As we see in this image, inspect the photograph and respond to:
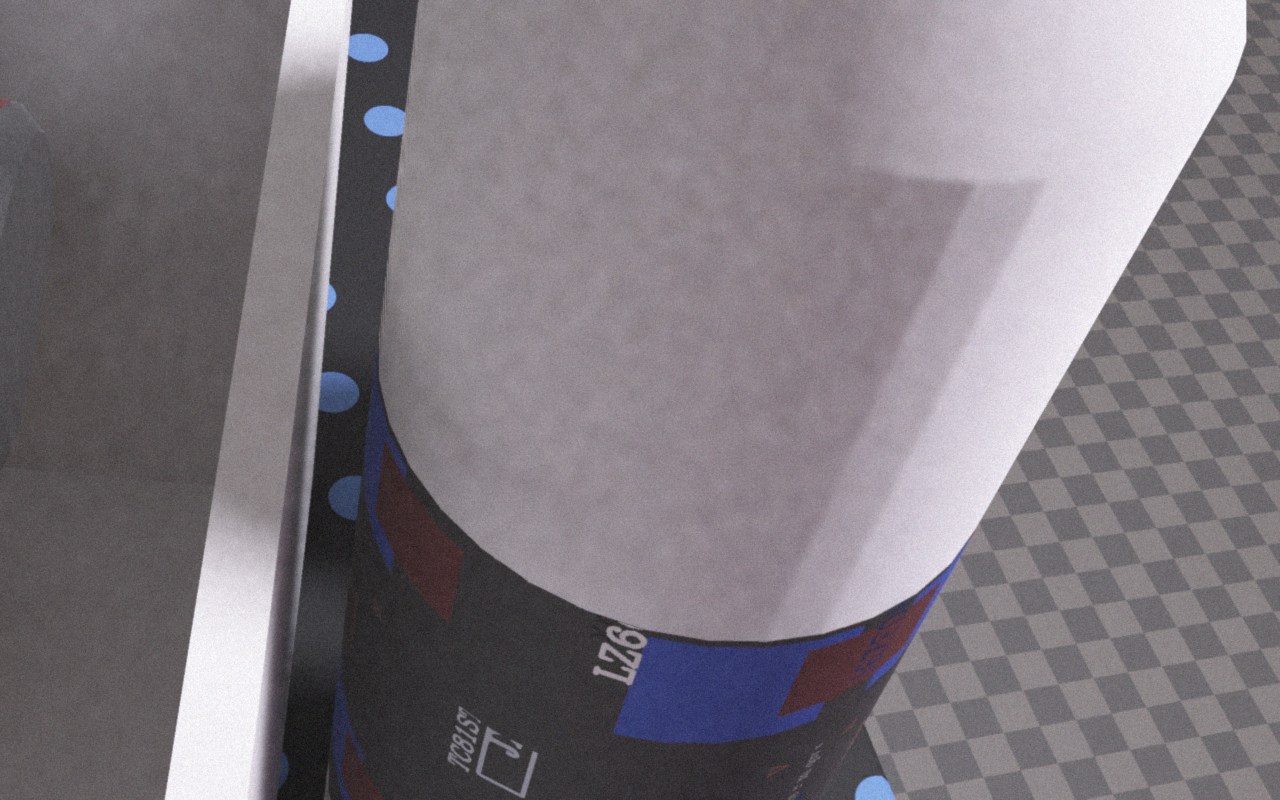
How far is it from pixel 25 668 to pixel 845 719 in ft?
0.636

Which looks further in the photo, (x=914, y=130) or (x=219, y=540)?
(x=219, y=540)

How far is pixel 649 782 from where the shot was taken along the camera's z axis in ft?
0.781

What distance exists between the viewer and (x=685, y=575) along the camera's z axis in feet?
0.661

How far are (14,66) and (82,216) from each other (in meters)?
0.037

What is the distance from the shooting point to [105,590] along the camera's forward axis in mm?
374

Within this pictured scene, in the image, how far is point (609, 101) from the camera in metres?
0.158

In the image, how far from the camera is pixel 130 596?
374 millimetres

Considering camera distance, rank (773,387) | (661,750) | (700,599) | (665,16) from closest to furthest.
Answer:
1. (665,16)
2. (773,387)
3. (700,599)
4. (661,750)

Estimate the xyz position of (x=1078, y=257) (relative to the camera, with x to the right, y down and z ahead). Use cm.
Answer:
(4.4, -1.4, 17.2)

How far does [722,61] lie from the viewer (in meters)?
0.152

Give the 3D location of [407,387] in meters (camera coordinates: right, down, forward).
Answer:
(-0.029, -0.002, 0.213)

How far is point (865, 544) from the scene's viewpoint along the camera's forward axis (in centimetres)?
20.1

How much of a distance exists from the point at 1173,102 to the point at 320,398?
29.2 cm

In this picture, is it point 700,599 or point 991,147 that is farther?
point 700,599

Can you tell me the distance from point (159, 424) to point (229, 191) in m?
0.074

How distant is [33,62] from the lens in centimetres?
30.3

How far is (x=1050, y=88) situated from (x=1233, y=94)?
190.1 cm

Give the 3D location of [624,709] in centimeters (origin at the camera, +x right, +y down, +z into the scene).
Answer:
(-0.2, 4.1, 22.4)

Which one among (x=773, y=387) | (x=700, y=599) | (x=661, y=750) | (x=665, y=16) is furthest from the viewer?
(x=661, y=750)

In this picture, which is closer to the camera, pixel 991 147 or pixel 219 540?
pixel 991 147

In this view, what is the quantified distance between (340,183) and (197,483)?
113 millimetres

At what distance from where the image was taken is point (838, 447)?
0.603 feet
